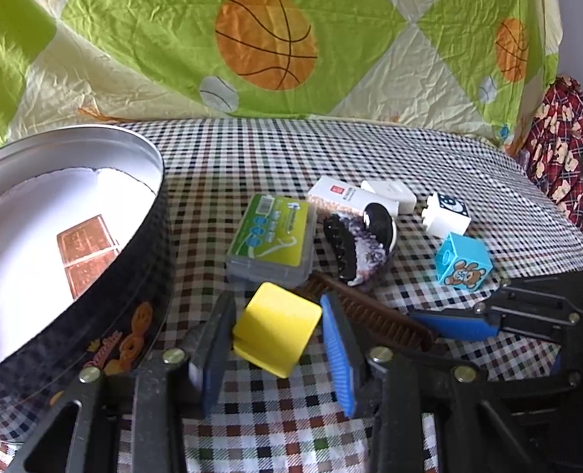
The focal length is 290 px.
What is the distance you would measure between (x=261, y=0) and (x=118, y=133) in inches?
10.59

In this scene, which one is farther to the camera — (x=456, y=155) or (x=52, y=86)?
(x=456, y=155)

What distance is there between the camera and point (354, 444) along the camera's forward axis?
11.2 cm

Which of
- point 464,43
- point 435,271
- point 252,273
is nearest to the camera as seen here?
point 252,273

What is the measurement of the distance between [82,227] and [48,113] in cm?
32.3

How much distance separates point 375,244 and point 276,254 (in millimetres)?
66

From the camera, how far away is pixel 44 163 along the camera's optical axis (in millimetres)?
207

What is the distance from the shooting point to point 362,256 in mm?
180

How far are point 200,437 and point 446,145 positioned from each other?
1.851 ft

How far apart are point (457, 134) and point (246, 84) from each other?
0.448m

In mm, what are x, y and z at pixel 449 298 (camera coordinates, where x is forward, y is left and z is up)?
(195, -124, -49)

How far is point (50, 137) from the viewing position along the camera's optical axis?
199mm

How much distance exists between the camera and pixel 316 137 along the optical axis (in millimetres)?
391

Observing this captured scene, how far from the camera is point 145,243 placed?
0.120 meters

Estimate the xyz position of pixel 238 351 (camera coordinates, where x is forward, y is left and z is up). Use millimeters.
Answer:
(106, 21, -46)

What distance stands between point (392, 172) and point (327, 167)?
0.288 ft

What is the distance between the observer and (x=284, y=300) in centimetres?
11.5

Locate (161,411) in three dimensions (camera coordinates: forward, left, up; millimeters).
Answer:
(54, 30, -43)

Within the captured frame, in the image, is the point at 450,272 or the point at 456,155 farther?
the point at 456,155

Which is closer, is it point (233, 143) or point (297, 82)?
point (233, 143)

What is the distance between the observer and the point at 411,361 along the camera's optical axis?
0.245 feet

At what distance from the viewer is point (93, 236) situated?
0.159 metres

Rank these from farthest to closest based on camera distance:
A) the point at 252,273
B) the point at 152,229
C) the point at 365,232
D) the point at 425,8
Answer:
the point at 425,8 → the point at 365,232 → the point at 252,273 → the point at 152,229
